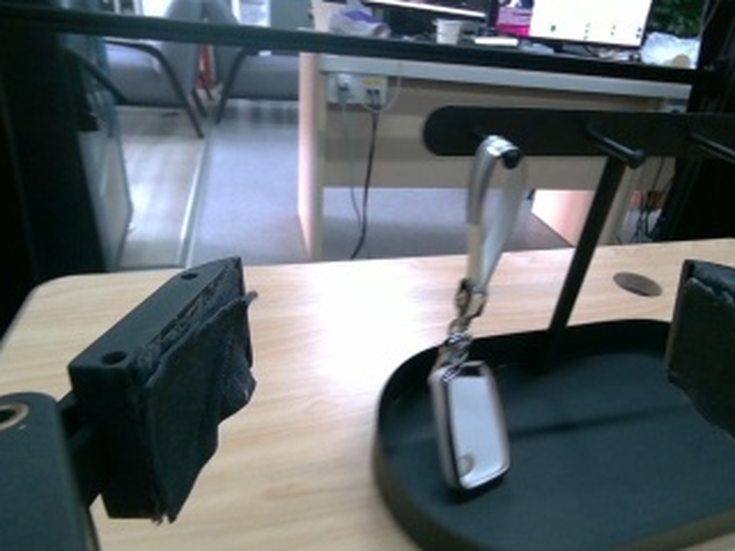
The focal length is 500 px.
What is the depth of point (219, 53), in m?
3.349
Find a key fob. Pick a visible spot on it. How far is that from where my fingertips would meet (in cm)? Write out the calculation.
Where the fingertips would meet: at (451, 308), depth ~ 11.4 cm
Key fob: at (472, 428), depth ~ 27.2 cm
Ahead = object depth - fingertip depth = 27.2 - 11.4 = 15.8 cm
Right of the fingertips ~ 2.5 cm
Down from the fingertips ~ 7.6 cm
Straight-line distance = sqrt(ahead**2 + right**2 + down**2) = sqrt(15.8**2 + 2.5**2 + 7.6**2) = 17.7 cm
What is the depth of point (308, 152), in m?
1.715
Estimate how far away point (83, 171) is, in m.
1.184
